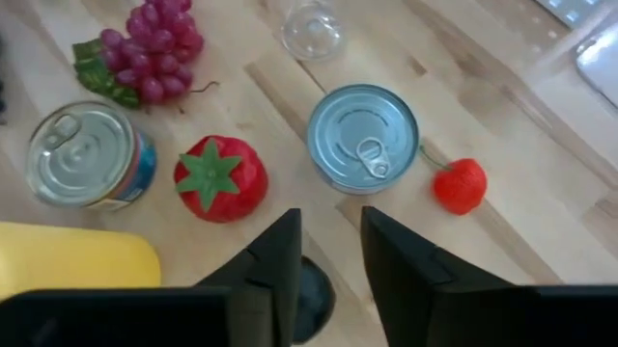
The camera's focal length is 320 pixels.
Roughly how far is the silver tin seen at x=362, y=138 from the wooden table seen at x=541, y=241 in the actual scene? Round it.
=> Approximately 16 centimetres
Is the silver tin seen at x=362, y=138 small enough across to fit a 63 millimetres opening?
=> No
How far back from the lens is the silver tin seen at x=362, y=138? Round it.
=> Approximately 24 centimetres
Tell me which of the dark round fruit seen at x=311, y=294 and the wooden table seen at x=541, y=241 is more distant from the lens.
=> The wooden table
